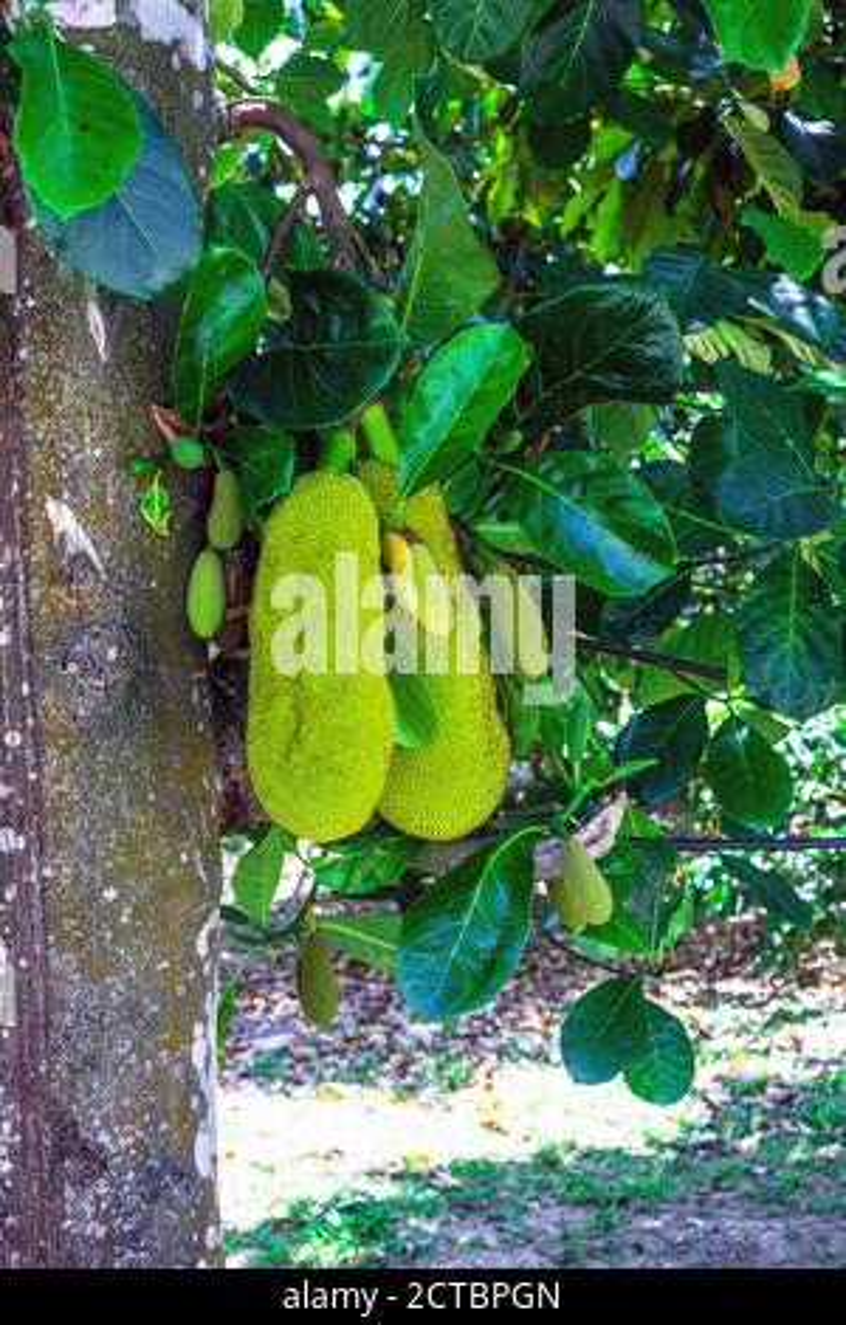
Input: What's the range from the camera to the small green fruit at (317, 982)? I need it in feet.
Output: 9.9 ft
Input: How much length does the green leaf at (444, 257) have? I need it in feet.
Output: 0.7 ft
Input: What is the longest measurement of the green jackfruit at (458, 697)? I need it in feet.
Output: 1.3 ft
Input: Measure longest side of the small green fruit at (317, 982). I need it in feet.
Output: 0.4 ft
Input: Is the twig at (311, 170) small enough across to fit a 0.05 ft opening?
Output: No
